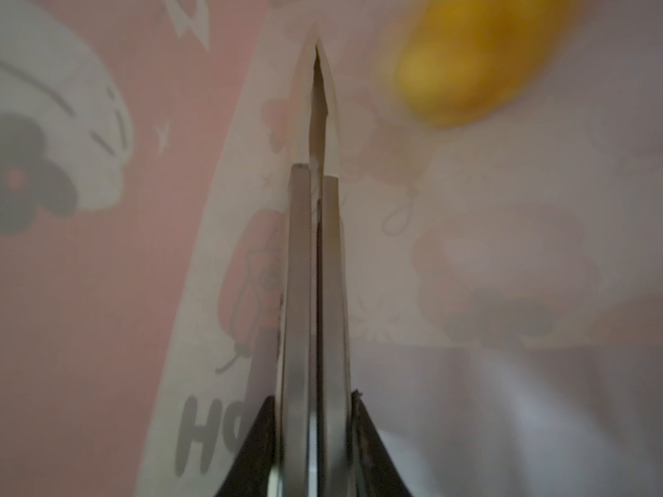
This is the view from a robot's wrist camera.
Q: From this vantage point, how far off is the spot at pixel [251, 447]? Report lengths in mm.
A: Approximately 70 mm.
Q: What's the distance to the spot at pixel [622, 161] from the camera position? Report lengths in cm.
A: About 13.9 cm from the camera.
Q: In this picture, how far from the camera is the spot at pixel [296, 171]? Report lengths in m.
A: Its depth is about 0.114 m.
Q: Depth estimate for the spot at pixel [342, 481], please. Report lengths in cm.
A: Estimated at 6.4 cm.
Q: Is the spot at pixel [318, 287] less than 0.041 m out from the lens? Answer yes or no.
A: no
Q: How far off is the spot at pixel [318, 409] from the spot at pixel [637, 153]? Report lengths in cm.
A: 17.5 cm or so.
